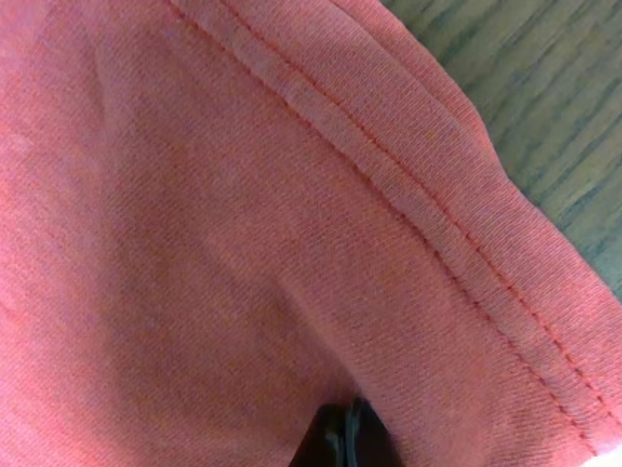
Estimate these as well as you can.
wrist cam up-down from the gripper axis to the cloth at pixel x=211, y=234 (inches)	up 1.5
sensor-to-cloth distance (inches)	3.7
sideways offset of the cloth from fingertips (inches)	left 1.0
